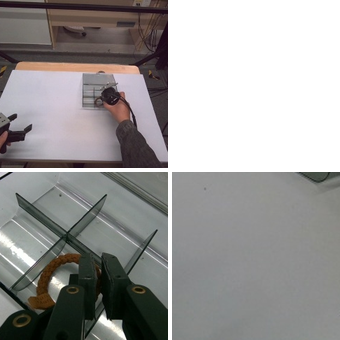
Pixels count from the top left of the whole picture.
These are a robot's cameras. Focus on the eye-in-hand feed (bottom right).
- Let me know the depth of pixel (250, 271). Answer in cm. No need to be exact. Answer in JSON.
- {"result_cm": 22}
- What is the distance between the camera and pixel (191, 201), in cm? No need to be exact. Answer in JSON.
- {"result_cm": 27}
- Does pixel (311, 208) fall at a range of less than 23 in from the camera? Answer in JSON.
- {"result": true}
